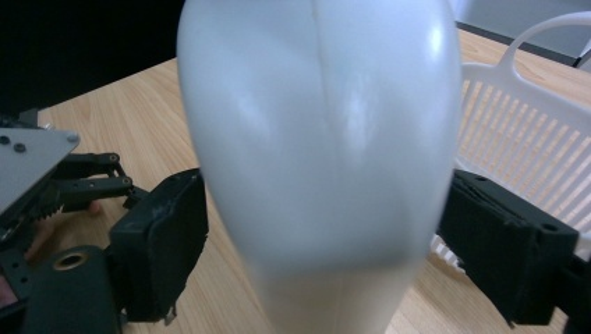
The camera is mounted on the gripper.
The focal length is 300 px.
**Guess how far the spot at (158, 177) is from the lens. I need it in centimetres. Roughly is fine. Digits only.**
30

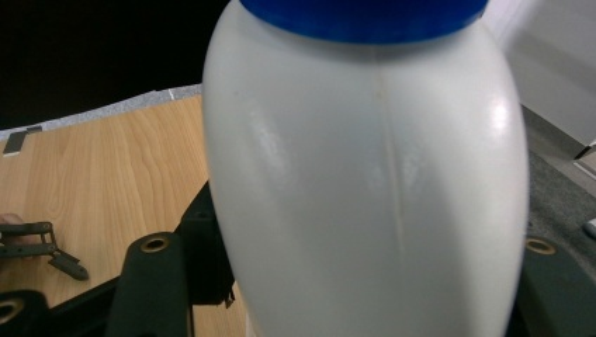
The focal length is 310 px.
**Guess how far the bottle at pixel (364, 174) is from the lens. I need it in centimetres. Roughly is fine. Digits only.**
6

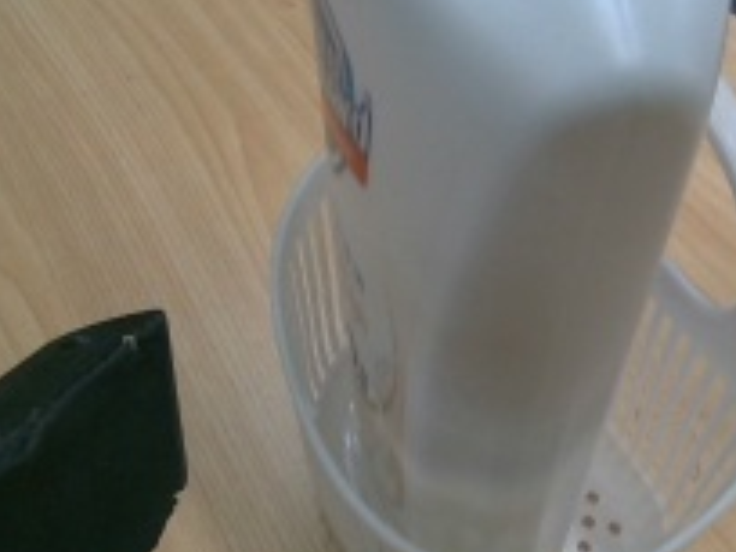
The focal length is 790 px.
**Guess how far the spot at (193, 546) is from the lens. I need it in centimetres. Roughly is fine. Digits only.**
24

